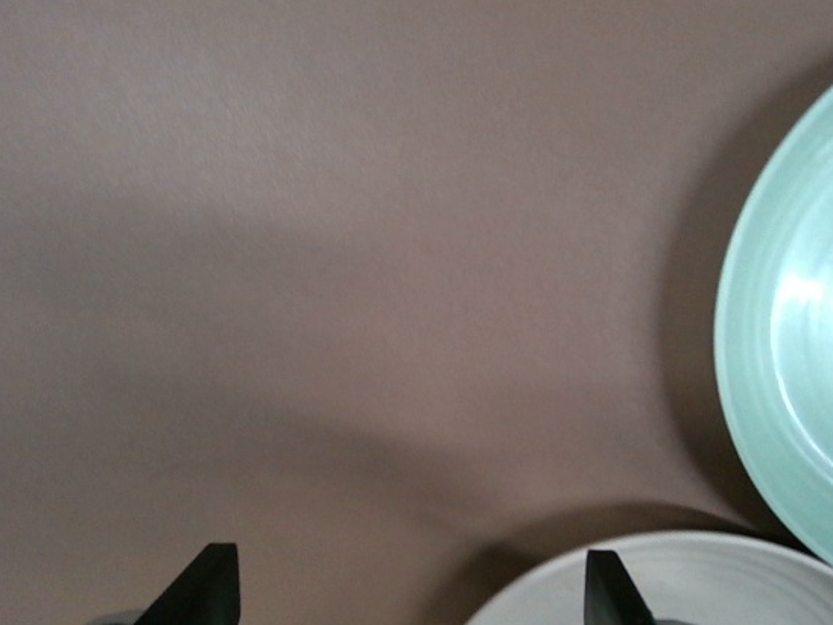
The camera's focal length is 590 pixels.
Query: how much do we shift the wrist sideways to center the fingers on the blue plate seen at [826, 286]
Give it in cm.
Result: Looks like 13.9 cm to the right.
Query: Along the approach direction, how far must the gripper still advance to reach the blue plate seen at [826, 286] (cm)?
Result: 4.3 cm.
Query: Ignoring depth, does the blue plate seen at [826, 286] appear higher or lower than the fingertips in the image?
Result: The blue plate seen at [826, 286] is higher in the image.
